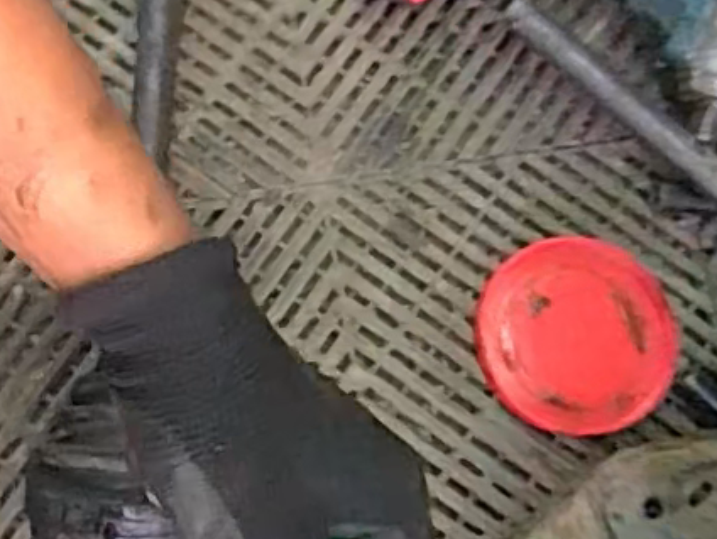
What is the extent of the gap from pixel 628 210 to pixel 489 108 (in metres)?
0.095

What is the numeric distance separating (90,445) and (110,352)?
0.557 feet

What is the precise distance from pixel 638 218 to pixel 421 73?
0.144 metres

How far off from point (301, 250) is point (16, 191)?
287mm

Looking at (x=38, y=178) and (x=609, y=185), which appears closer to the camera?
(x=38, y=178)

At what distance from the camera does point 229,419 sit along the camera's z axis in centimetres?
26.4

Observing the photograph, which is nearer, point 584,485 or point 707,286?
point 584,485

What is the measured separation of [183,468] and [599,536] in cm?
24.0

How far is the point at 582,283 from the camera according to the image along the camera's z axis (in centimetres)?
53.9

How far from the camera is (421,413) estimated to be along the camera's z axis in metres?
0.523

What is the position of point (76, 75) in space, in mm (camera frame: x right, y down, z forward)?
(-76, -53, 252)

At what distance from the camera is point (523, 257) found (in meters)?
0.534

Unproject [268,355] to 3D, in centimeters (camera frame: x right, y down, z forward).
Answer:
(-2.7, 2.5, 28.1)

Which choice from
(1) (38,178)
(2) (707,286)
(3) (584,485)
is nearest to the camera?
(1) (38,178)

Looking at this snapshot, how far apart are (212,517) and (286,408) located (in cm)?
4.0

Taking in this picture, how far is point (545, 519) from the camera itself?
434mm

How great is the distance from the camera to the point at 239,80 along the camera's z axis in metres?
0.539

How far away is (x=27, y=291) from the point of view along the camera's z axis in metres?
0.500

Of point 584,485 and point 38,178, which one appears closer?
point 38,178

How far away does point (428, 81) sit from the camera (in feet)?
1.823

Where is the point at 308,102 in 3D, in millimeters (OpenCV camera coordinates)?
(-29, -95, 544)

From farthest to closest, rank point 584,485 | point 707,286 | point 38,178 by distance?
point 707,286
point 584,485
point 38,178

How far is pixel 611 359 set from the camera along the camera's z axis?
0.534 metres
